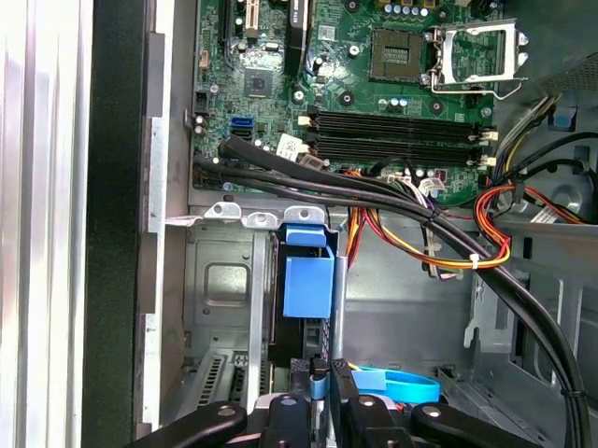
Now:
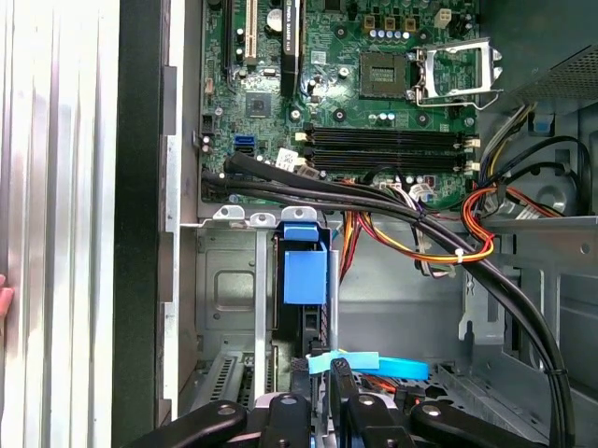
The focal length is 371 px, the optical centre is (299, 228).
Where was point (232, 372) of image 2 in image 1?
[222, 373]
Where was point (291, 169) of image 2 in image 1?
[293, 158]
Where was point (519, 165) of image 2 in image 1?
[536, 162]
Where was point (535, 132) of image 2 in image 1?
[555, 126]
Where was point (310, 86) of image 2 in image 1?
[316, 64]
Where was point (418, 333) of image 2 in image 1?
[418, 335]
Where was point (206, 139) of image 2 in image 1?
[199, 119]
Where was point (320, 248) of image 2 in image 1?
[327, 254]
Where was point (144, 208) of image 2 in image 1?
[122, 204]
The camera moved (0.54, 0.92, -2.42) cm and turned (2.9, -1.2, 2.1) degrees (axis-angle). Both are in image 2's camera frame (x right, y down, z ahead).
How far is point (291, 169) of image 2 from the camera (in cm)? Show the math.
Match in image 1: (293, 158)
Lens distortion: small
With the camera's turn undone = (293, 158) rotated by (-2.9, 1.2, -2.1) degrees = (299, 177)
Parallax in x = 299 - 291 = 8 px, too small to triangulate
Estimated depth: about 25.5 cm
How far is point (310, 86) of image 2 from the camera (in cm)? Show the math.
Match in image 1: (316, 64)
Lens distortion: small
With the camera's turn undone = (316, 64) rotated by (-2.9, 1.2, -2.1) degrees = (318, 85)
Parallax in x = 318 - 310 = 8 px, too small to triangulate
Estimated depth: about 31.7 cm
